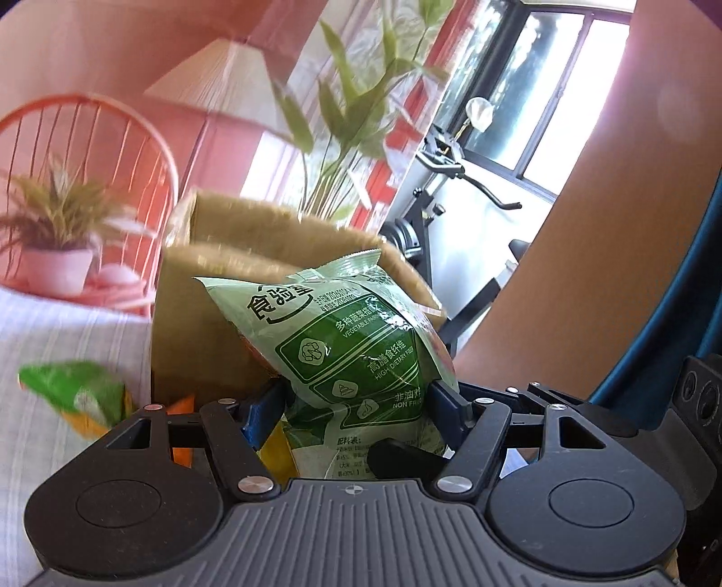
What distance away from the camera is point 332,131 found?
22.94 inches

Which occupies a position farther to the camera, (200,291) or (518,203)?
(518,203)

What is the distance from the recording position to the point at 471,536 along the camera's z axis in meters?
0.044

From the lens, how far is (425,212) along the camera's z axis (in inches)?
55.90

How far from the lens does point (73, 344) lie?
334 mm

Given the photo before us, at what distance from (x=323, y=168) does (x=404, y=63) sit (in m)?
0.286

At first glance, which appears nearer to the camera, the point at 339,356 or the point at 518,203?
the point at 339,356

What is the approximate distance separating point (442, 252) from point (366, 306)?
1.601 metres

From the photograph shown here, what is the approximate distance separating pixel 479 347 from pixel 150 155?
0.737 meters

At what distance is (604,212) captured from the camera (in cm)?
48.4

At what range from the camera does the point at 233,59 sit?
0.386m

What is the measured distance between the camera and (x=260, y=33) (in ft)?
1.239

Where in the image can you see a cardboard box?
(253,253)

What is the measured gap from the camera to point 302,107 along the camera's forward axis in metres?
0.515

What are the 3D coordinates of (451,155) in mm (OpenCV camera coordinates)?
(448, -676, 1380)

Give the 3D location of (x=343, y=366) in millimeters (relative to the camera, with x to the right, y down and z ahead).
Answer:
(-4, 22, 116)

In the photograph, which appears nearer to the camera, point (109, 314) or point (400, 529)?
point (400, 529)

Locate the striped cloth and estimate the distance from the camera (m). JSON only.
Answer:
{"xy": [68, 343], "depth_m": 0.330}

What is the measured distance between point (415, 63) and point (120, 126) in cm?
57.6
